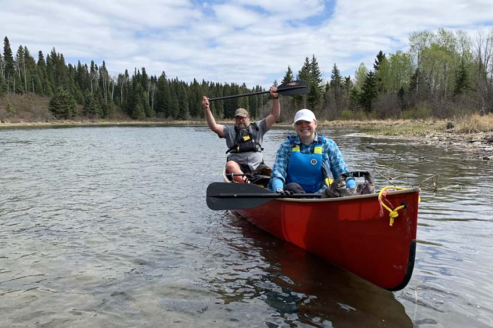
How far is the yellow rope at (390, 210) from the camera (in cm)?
323.2
